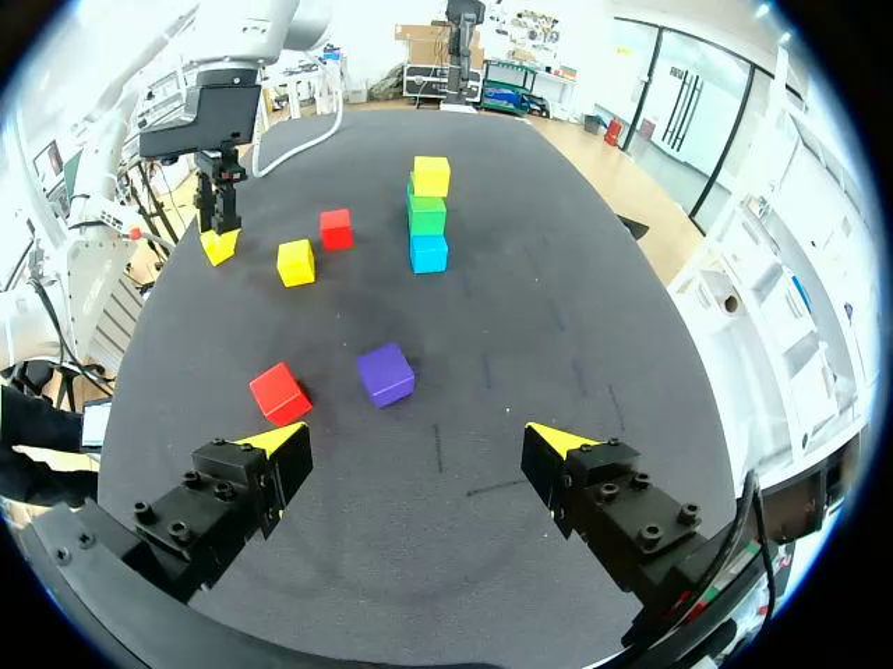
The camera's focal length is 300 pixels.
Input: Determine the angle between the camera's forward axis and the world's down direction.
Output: 33 degrees.
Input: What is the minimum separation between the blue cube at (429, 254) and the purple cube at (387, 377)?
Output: 10 centimetres.
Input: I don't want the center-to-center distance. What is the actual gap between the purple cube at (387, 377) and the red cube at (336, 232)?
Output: 14 centimetres.
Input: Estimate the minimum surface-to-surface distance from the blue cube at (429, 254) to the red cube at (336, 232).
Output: 6 centimetres.
